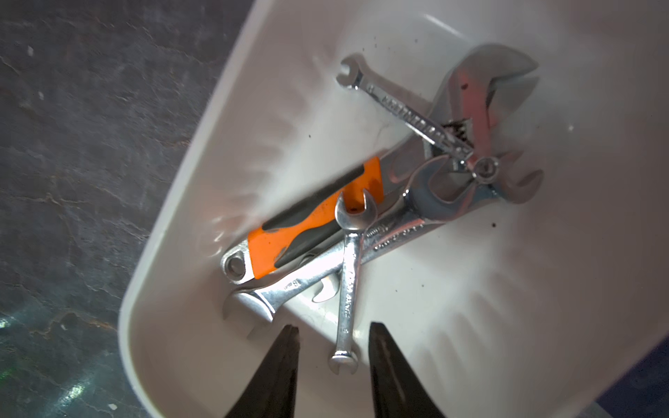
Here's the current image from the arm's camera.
What's the z-distance of the orange-handled adjustable wrench seen at column 300, row 232 from the camera?
1: 0.259 meters
2: 0.142 meters
Answer: 2: 0.142 meters
Is it point column 176, row 110 or point column 380, row 59 that's closer to the camera?
1: point column 176, row 110
2: point column 380, row 59
Answer: 2: point column 380, row 59
Which is closer: point column 489, row 340, point column 476, row 274?
1: point column 489, row 340
2: point column 476, row 274
Answer: 1: point column 489, row 340
Give me the depth of the small open-end wrench seen at column 349, row 275.
1: 0.145 meters
2: 0.314 meters
Answer: 1: 0.145 meters
Give an estimate of the distance between the orange-handled adjustable wrench seen at column 300, row 232 and point column 489, row 340.
1: 0.111 meters
2: 0.187 meters
Answer: 1: 0.111 meters
How far is point column 255, row 207 from where the picture was taken?
1: 0.154 meters
2: 0.073 meters
3: 0.325 meters
4: 0.685 meters
Answer: 1: 0.154 meters
Give me the depth of point column 446, row 215.
1: 0.265 meters
2: 0.128 meters
Answer: 2: 0.128 meters
